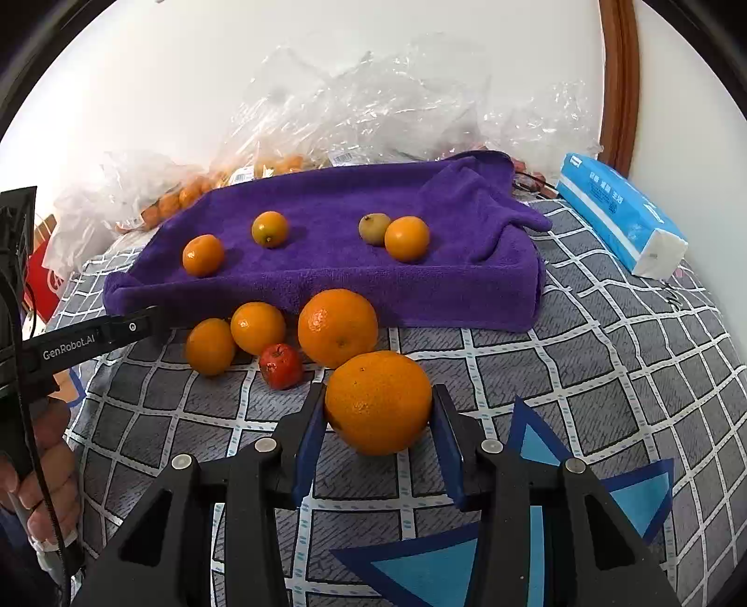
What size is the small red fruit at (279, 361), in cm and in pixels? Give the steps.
Actual size ≈ 2.3 cm
Opposite edges: (275, 344), (287, 388)
Size in the image = √((287 - 275)² + (388 - 344)²) = 46 px
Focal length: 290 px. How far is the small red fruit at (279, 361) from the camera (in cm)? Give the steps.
Distance from the camera = focal length · actual size / size in the image = 290 · 2.3 / 46 = 14.5 cm
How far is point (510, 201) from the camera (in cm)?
21.5
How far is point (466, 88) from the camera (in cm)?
23.0
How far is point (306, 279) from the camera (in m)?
0.154
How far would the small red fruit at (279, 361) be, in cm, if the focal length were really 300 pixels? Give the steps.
Distance from the camera = focal length · actual size / size in the image = 300 · 2.3 / 46 = 15.0 cm
